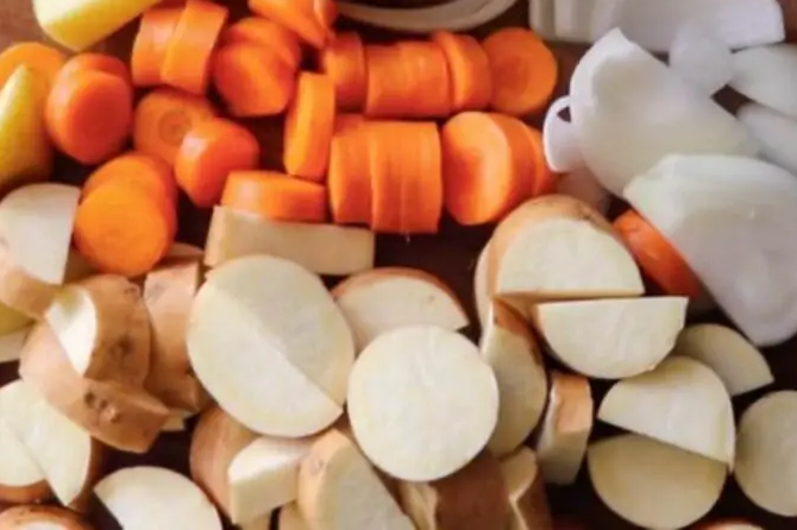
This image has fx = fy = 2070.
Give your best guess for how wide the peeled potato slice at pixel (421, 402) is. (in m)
0.046 metres
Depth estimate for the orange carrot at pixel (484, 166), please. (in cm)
66.1 centimetres
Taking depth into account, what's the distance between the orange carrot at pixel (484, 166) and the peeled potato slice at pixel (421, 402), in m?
0.085 metres
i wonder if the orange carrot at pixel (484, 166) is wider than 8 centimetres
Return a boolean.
false
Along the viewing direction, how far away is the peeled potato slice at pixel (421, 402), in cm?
61.9 centimetres
